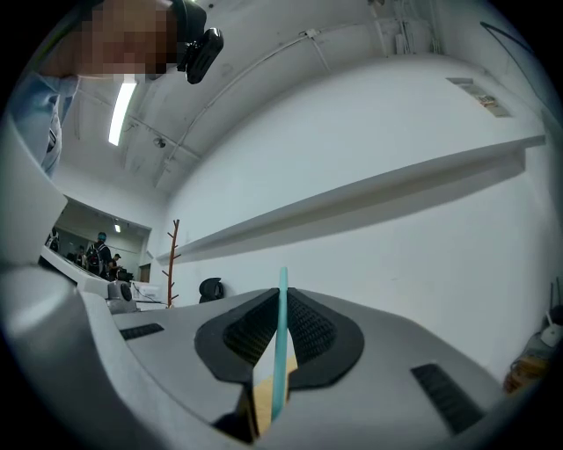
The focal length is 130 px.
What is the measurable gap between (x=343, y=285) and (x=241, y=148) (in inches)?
55.60

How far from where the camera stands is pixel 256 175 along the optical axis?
898 millimetres

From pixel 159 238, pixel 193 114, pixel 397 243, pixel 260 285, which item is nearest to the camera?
pixel 397 243

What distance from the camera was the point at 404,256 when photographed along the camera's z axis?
1.481ft

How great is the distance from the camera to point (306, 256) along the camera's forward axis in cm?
69.6

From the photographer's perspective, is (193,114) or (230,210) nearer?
(230,210)

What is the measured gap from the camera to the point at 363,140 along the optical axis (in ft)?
1.787

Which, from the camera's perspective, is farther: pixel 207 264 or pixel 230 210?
pixel 207 264

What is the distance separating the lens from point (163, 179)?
2.304 meters

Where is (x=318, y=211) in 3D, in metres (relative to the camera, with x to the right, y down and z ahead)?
(0.200, -0.069, 0.734)

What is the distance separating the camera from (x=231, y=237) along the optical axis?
42.13 inches

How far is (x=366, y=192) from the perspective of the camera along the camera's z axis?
1.954ft

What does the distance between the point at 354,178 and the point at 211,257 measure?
1.294m

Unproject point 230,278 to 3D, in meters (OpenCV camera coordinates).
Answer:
(-0.411, 0.428, 0.956)

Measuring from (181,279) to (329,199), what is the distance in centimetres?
197.0

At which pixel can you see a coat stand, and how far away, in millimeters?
(171, 265), 1025 millimeters

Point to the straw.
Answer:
[280, 352]

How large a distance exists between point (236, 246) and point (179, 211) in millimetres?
1441

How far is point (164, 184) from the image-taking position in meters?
2.426
